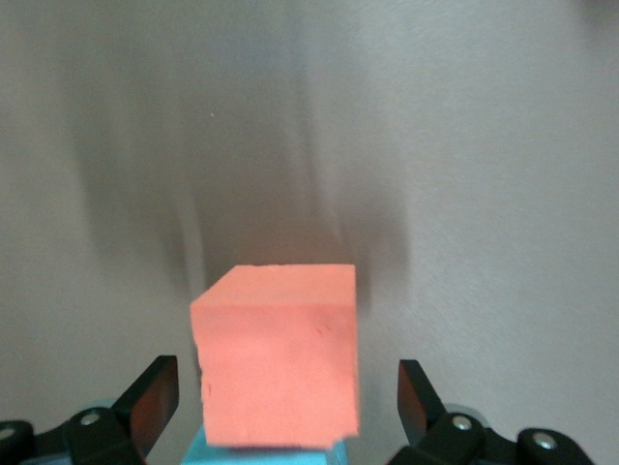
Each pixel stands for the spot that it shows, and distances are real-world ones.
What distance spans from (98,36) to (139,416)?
0.177m

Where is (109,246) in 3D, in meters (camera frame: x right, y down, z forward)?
(-0.110, 0.005, 0.202)

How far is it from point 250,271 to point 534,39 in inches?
6.59

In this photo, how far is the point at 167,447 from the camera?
22.2 cm

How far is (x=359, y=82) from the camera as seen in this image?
0.577 feet

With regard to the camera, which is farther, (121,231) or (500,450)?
(121,231)

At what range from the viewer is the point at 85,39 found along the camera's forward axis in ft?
0.605

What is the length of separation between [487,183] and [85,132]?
204mm

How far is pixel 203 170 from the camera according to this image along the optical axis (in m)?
0.190

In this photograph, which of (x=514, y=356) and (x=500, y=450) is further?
(x=514, y=356)

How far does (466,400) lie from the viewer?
19.8 centimetres

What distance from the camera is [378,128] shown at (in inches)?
7.04

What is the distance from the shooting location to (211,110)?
0.185 m

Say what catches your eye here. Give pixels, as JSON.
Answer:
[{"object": "blue block", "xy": [290, 456]}]

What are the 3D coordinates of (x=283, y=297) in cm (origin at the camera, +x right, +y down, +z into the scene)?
(-1.1, 2.2, 13.8)

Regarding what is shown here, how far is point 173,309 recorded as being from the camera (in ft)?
0.673

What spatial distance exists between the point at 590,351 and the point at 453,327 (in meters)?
0.069
